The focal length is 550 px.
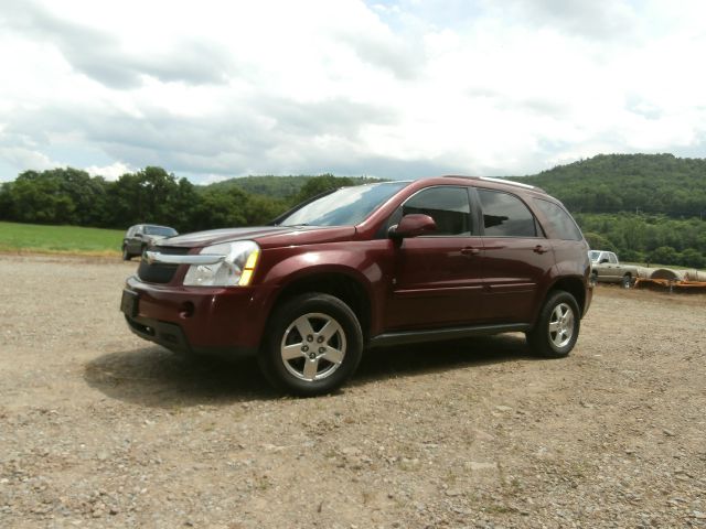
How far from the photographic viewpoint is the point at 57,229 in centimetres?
6328

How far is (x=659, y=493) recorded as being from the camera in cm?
267

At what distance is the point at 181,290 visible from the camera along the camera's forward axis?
3689 millimetres

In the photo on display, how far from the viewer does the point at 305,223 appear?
4.75 meters

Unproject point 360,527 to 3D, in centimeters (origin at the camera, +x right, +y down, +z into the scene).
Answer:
(3, 107, 226)

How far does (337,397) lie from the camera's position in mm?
3967

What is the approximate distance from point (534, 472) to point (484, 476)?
28 cm

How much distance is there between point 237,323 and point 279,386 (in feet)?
1.76

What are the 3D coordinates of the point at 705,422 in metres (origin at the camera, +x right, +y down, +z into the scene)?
(2.41, 1.08, 3.79)

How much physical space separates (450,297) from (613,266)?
24.4 metres

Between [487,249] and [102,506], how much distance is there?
3.67 m

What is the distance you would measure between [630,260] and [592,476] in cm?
5335

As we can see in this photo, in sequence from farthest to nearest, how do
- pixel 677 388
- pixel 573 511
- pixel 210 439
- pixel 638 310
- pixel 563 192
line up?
pixel 563 192 > pixel 638 310 > pixel 677 388 > pixel 210 439 > pixel 573 511

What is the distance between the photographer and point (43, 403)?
11.7 feet

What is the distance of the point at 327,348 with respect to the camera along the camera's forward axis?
393cm

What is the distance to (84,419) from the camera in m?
3.31

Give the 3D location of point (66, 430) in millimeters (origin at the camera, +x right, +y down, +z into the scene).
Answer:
(-1615, 937, 3125)

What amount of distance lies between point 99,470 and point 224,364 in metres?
2.15

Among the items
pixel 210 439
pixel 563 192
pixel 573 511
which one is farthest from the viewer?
pixel 563 192

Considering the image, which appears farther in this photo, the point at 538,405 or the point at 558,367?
the point at 558,367

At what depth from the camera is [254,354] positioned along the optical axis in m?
3.72

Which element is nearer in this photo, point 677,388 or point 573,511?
point 573,511
